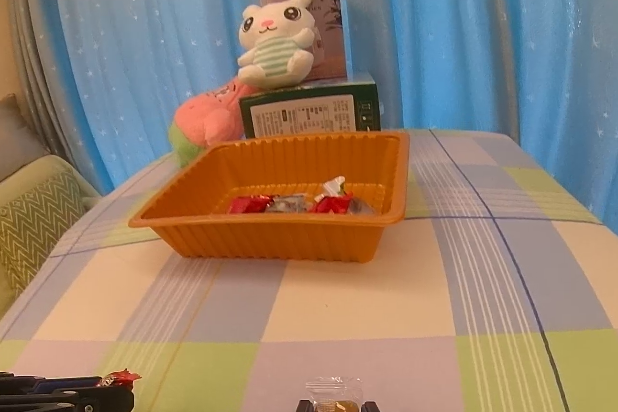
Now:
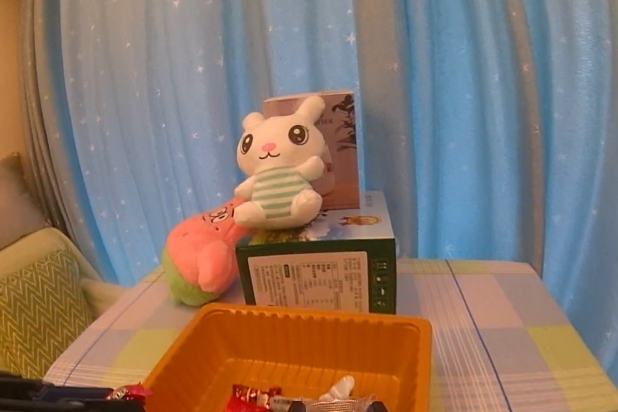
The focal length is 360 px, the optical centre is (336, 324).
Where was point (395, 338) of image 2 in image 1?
[379, 148]
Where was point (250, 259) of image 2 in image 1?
[253, 108]
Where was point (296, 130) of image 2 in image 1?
[290, 10]
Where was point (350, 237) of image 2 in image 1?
[339, 85]
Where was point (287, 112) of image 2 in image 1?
[282, 0]
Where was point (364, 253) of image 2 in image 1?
[351, 96]
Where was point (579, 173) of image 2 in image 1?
[549, 60]
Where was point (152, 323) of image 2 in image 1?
[160, 185]
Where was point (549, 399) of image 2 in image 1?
[523, 206]
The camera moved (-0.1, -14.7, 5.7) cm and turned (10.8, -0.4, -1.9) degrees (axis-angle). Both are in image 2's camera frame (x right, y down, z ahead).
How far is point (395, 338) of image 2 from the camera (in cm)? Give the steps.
Same point in image 1: (379, 148)
Lens distortion: too large to triangulate
Depth by eye ≈ 37.4 cm
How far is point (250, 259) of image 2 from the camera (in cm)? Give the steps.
Same point in image 1: (253, 108)
Lens distortion: too large to triangulate
Depth by eye ≈ 44.2 cm
